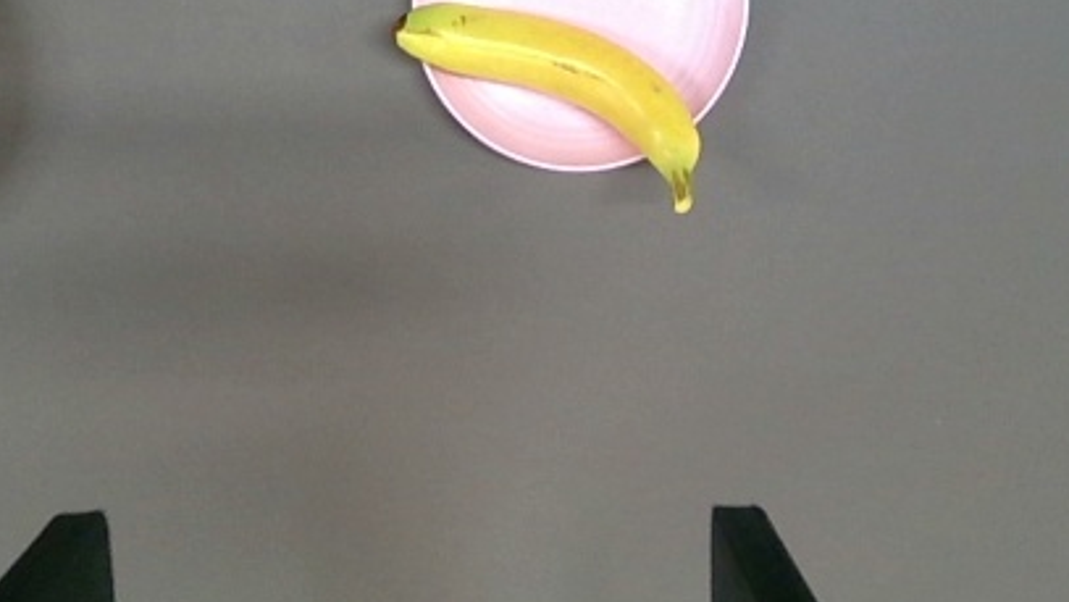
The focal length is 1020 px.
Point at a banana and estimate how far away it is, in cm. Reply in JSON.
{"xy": [500, 46], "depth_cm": 57.5}
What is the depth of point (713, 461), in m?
0.678
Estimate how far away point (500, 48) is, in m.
0.575
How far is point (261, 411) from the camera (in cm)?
67.4
